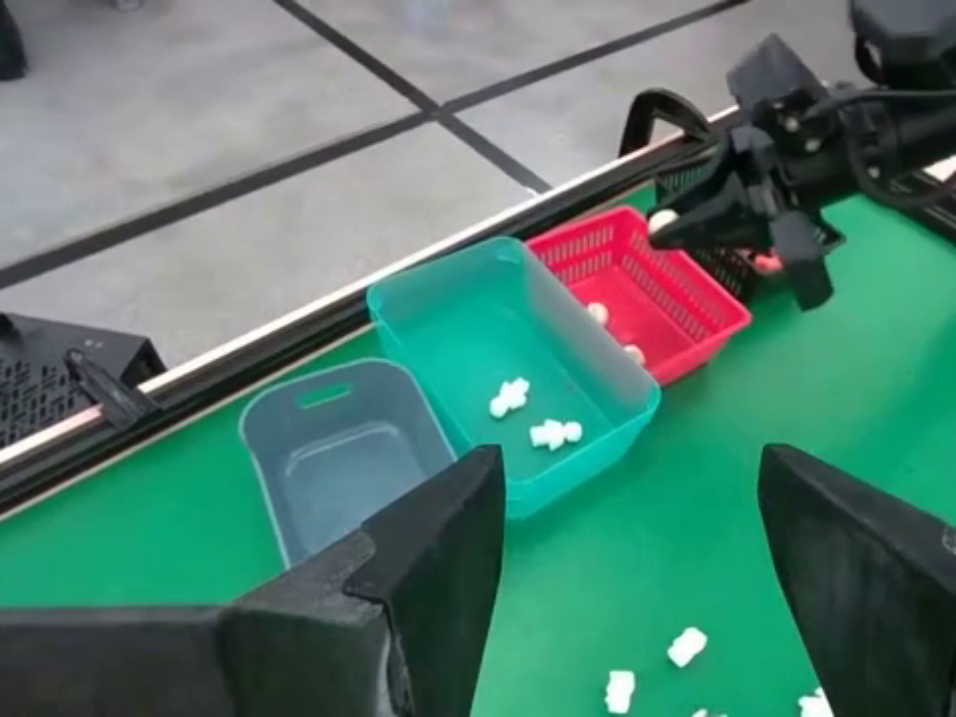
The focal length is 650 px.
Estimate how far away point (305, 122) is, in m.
2.116
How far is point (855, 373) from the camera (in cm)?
54.6
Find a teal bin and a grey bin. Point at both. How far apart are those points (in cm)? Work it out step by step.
Teal bin: at (480, 319), depth ~ 51.6 cm
Grey bin: at (339, 429), depth ~ 43.0 cm
Gap in the image plane ~ 11.4 cm
Depth gap = 51.6 - 43.0 = 8.6 cm
Total distance = sqrt(gap in the image plane**2 + depth gap**2) = sqrt(11.4**2 + 8.6**2) = 14.3 cm
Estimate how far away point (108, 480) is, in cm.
39.4
